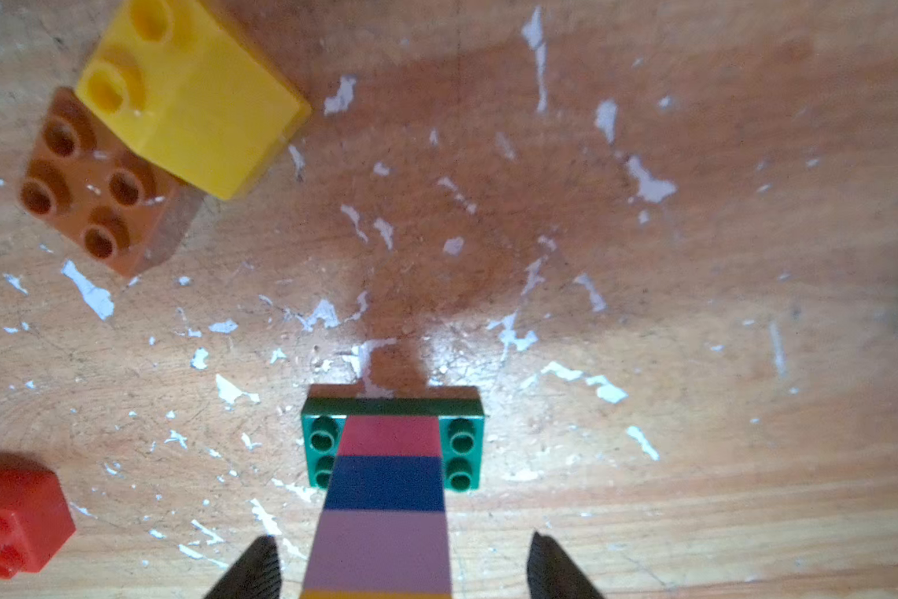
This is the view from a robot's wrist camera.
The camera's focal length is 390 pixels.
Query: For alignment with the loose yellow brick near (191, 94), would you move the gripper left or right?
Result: left
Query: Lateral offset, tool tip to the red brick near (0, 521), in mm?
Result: 149 millimeters left
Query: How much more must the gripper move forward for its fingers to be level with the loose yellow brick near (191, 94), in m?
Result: 0.033 meters
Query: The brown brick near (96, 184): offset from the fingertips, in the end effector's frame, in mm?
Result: 75 millimeters left / 75 millimeters up / 40 millimeters forward
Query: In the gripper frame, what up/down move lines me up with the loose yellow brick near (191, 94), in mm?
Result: 93 millimeters up
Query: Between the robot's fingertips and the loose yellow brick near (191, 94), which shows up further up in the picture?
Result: the loose yellow brick near (191, 94)
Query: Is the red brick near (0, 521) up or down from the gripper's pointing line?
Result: down
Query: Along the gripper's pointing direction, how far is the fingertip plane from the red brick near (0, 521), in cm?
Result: 3.7 centimeters
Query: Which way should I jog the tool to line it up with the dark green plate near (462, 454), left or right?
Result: right
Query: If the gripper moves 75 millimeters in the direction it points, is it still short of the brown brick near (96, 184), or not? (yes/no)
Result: no
